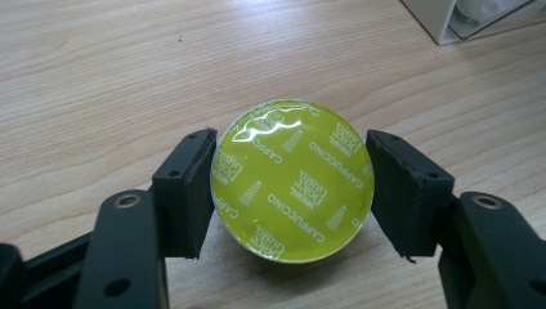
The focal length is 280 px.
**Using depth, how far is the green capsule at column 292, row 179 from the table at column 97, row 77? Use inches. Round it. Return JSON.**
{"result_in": 6}

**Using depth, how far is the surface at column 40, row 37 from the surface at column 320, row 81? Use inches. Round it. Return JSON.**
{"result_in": 7}

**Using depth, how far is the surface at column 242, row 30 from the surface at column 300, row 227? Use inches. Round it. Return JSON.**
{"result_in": 6}

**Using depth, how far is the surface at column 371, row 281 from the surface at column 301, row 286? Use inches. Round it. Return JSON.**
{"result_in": 1}

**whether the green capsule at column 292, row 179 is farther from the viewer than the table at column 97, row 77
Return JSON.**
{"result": false}

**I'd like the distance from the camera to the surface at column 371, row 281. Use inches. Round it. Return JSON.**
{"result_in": 4}

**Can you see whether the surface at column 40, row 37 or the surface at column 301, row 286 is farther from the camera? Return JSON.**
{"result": "surface at column 40, row 37"}

